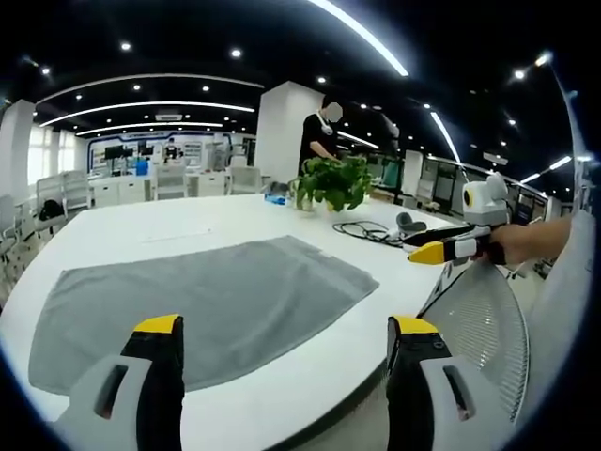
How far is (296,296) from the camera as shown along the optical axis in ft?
1.166

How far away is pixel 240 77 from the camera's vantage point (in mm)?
3050

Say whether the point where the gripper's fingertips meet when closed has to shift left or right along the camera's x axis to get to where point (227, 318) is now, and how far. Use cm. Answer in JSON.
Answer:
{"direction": "left", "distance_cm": 10.2}

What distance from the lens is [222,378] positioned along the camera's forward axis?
17.4cm

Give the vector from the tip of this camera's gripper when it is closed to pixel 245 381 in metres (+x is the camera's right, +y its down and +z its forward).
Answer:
(-0.055, 0.129, 0.054)

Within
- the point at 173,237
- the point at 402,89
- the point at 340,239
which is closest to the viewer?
the point at 173,237

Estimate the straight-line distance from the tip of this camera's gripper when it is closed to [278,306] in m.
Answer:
0.215

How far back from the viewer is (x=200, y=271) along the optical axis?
1.274 ft

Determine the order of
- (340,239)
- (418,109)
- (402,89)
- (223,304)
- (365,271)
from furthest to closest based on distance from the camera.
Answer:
(418,109) → (402,89) → (340,239) → (365,271) → (223,304)

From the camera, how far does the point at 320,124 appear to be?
1795mm

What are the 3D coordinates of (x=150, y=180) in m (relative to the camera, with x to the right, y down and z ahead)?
(-2.007, -0.663, 2.191)

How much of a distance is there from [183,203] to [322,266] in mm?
827

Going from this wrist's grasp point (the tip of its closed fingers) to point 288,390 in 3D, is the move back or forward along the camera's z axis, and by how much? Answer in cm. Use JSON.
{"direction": "forward", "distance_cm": 5.0}

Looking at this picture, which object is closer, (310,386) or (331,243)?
(310,386)

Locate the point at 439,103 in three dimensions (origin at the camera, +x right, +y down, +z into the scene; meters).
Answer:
(2.892, -2.477, 2.557)

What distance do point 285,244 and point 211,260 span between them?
0.221m

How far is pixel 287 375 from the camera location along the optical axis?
195 mm

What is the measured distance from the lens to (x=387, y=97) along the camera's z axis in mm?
3100

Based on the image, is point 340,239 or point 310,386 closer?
point 310,386

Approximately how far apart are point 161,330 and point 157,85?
17.219 ft

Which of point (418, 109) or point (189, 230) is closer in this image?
point (189, 230)

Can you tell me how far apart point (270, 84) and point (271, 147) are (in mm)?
1495

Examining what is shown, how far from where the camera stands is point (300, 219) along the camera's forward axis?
85.7cm

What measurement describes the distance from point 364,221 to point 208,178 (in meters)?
2.405

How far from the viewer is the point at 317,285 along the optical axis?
1.315 ft

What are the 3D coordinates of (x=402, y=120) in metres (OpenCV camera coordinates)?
(2.713, -2.708, 3.934)

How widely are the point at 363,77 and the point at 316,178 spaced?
3.286 meters
